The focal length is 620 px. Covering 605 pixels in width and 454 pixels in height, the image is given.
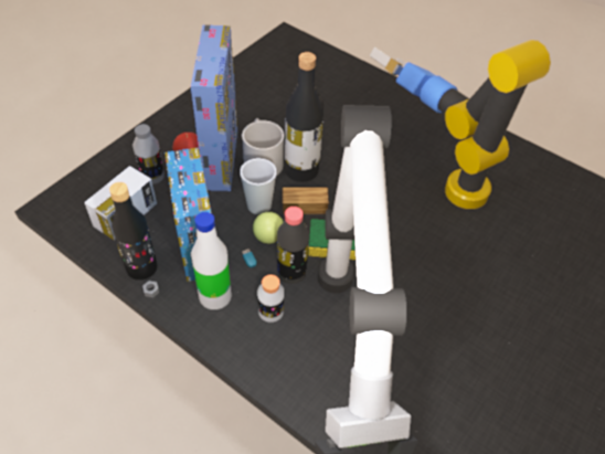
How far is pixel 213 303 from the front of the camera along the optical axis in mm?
1130

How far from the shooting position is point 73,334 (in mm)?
2081

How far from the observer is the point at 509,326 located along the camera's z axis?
114.8 cm

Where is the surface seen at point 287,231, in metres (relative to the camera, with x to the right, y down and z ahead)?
(-0.026, 0.008, 1.078)

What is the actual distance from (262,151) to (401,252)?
35.3 centimetres

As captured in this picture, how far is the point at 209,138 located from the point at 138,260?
27.1 cm

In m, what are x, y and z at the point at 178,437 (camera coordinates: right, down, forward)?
(-0.377, 0.639, 1.882)

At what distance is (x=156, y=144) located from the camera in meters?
1.266

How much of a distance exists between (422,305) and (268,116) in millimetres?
599

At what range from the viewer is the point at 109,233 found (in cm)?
122.4

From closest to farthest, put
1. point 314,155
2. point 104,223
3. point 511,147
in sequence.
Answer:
point 104,223 < point 314,155 < point 511,147

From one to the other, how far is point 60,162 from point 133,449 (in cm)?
126.6

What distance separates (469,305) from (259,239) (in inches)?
16.61

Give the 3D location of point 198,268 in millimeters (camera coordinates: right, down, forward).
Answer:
(-178, 71, 1052)

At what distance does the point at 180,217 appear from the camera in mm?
1033

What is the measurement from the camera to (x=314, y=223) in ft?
4.053

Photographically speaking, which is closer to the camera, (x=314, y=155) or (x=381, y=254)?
(x=381, y=254)

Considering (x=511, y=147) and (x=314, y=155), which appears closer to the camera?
(x=314, y=155)

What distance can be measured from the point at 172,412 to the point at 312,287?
38.32 inches

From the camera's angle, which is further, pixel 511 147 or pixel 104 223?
pixel 511 147

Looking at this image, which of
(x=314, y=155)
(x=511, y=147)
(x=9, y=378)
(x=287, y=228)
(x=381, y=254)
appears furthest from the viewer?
(x=9, y=378)

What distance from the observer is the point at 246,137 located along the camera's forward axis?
1.337m

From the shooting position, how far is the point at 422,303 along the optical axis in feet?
3.844
